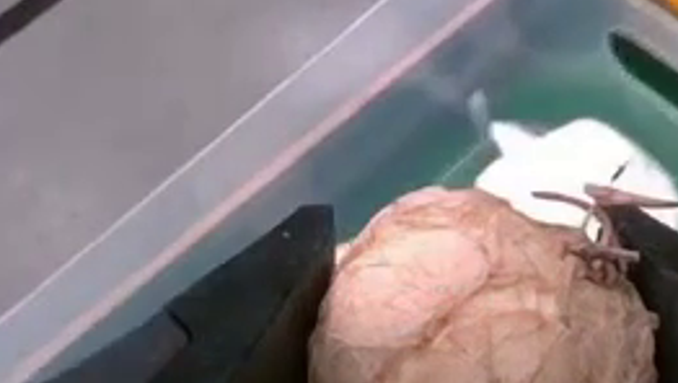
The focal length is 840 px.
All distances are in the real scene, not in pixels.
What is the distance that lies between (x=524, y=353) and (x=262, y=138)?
16.3 cm

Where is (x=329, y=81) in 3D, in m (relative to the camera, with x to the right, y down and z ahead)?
(-0.002, -0.031, 0.235)

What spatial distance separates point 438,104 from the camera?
25.0 centimetres

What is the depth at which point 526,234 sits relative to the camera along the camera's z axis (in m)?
0.089

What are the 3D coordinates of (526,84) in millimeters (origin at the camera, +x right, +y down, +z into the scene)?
(59, -34, 257)

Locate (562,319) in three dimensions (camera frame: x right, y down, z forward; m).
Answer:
(0.022, 0.012, 0.082)

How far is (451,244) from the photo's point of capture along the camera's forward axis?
8.7 cm

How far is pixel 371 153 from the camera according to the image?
25.1 cm

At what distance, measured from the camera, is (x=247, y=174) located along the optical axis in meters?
0.238

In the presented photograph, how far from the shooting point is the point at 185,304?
7.9 cm

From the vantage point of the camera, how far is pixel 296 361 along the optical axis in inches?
3.22

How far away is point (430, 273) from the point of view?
0.279 ft

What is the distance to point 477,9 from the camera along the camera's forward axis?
222 millimetres
